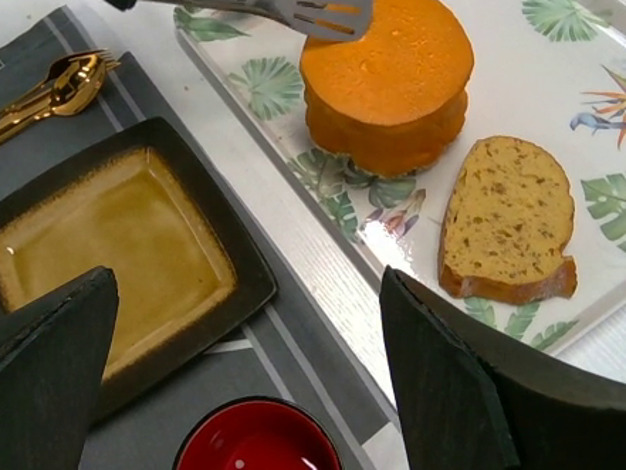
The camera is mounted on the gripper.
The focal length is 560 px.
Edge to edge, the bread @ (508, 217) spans 0.083 m.
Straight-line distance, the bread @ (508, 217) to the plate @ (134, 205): 0.278 m.
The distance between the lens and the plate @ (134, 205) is 0.443 m.
